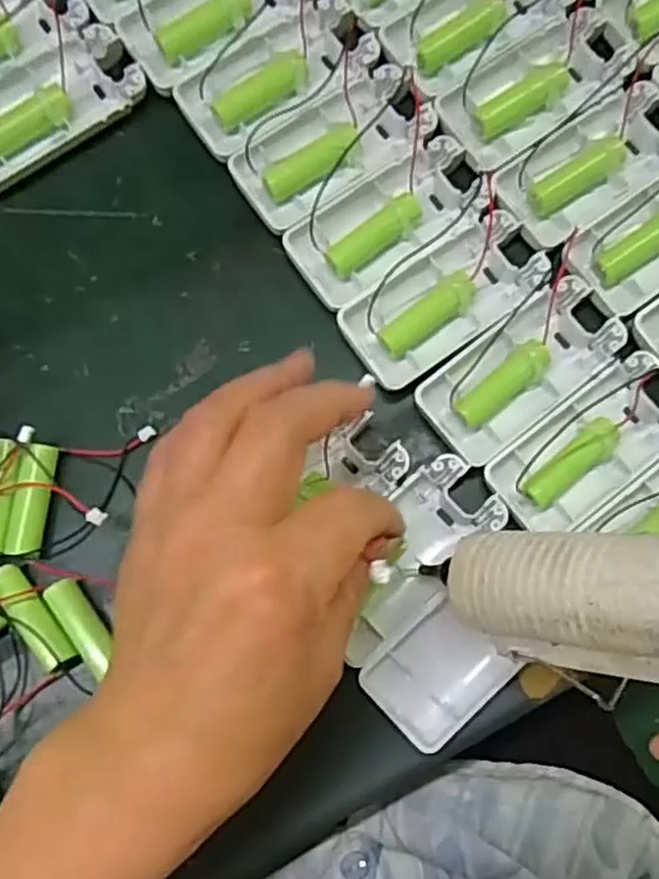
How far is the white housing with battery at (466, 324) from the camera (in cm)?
34.1
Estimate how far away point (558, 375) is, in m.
0.329
